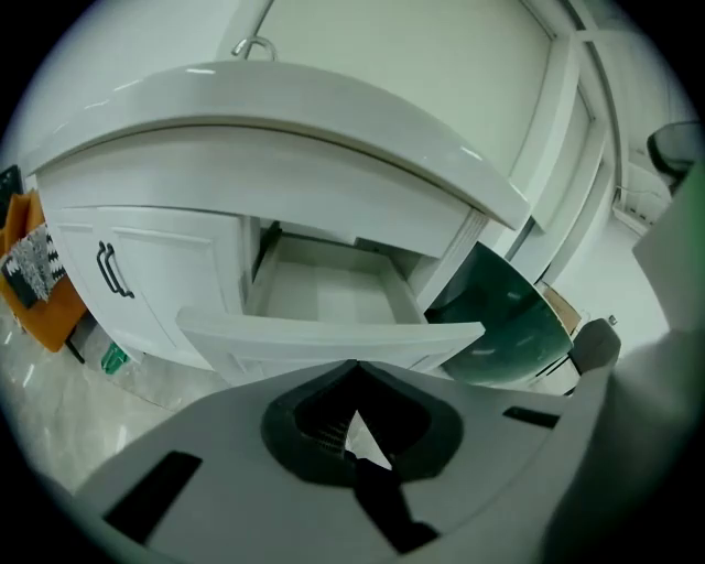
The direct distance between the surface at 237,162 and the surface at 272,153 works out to 0.037 m.
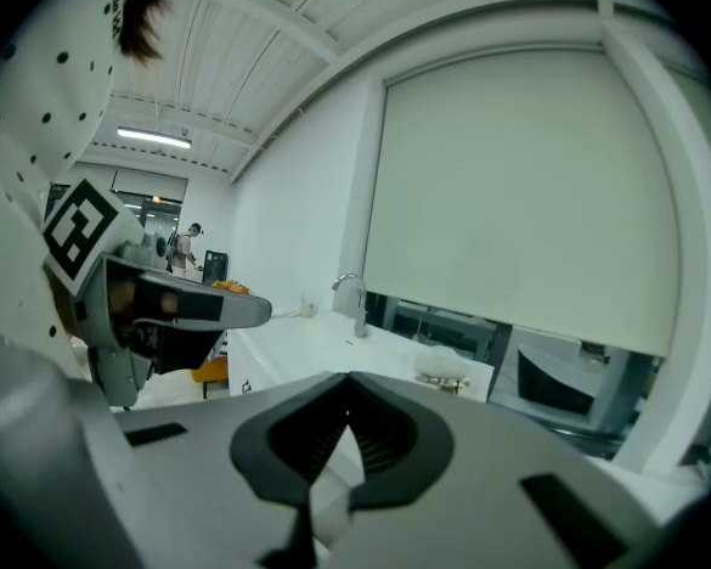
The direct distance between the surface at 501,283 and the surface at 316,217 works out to 1.128 m.
